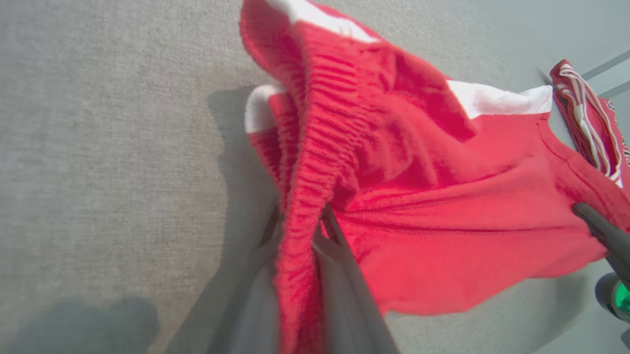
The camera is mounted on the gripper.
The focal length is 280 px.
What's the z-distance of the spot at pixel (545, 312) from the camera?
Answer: 23.2 cm
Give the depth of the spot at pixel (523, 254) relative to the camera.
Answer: 18.5 cm
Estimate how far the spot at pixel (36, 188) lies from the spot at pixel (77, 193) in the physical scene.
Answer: 1.1 cm
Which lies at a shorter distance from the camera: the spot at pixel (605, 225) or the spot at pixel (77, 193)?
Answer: The spot at pixel (77, 193)
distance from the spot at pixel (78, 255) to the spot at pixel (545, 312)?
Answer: 31.8 cm
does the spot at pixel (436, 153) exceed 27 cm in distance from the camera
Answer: Nope
